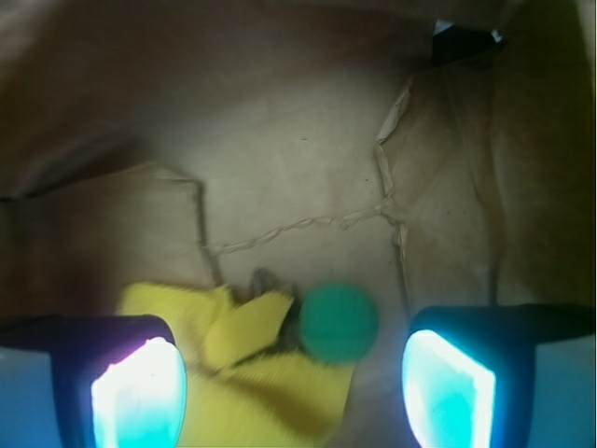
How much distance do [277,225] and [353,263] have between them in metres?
0.05

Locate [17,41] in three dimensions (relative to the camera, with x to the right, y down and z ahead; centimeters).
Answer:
(-8.7, -6.1, 8.8)

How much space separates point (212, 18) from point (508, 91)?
122 millimetres

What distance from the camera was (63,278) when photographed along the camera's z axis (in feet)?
0.55

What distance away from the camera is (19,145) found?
0.12m

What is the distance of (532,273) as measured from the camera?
0.13 metres

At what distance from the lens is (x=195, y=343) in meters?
0.14

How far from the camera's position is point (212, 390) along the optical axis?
0.14m

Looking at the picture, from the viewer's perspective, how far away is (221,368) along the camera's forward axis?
0.466ft

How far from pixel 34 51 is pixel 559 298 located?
0.23 m

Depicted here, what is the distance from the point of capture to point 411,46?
0.15m

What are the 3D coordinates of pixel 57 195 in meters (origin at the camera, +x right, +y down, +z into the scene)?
(-0.124, -0.018, 0.162)

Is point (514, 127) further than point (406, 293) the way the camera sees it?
No

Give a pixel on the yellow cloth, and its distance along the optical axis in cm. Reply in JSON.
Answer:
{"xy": [244, 374], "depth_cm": 14.1}

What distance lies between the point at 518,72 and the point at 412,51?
0.06m

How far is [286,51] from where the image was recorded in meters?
0.14

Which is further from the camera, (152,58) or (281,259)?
(281,259)
